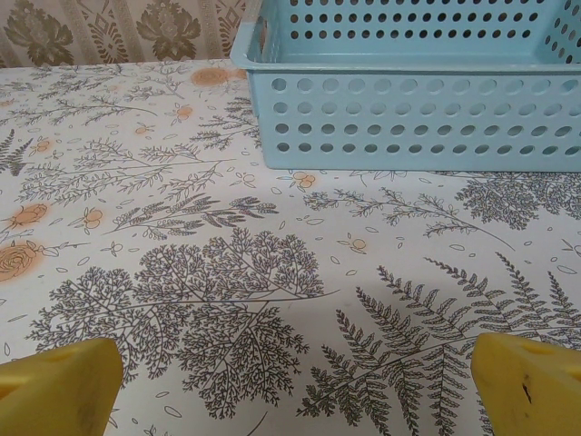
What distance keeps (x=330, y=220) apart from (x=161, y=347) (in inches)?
4.81

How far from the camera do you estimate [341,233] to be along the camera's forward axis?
22.1 cm

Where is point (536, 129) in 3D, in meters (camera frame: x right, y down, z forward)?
(0.155, -0.056, 0.223)

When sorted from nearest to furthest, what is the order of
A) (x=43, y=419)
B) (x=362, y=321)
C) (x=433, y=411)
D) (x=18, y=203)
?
(x=43, y=419)
(x=433, y=411)
(x=362, y=321)
(x=18, y=203)

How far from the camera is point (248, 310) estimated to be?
18.8 cm

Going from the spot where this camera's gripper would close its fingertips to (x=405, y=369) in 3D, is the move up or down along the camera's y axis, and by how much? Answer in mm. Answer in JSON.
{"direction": "down", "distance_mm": 36}

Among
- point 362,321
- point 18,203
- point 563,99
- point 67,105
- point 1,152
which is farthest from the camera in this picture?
point 67,105

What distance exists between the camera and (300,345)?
0.574 feet

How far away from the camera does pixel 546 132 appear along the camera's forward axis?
222mm

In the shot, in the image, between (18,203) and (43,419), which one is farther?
(18,203)

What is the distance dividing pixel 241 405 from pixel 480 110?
21.0 cm

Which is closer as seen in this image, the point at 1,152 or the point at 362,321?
the point at 362,321

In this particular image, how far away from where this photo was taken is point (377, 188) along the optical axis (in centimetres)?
24.7

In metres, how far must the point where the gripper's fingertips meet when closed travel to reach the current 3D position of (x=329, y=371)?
0.083

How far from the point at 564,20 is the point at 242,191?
1.110ft

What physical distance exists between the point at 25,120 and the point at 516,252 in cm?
40.3

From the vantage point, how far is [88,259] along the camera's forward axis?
0.695 feet

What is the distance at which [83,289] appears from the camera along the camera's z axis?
0.198 metres

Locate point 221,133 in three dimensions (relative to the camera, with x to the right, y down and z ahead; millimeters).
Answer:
(-60, -70, 295)

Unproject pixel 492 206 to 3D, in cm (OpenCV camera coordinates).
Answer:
(13.2, -0.7, 23.4)

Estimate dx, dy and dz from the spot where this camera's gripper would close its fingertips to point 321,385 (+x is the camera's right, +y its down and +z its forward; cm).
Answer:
(1.2, 4.1, 6.9)

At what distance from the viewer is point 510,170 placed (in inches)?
9.83

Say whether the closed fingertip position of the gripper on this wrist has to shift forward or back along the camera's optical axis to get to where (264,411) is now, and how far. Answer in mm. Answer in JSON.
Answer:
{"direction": "forward", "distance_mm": 62}

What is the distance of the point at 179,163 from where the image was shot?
27.0 centimetres

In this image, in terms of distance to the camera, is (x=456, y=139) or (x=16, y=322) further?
(x=456, y=139)

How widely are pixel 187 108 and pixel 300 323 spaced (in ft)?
0.756

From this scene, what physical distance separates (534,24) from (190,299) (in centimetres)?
40.8
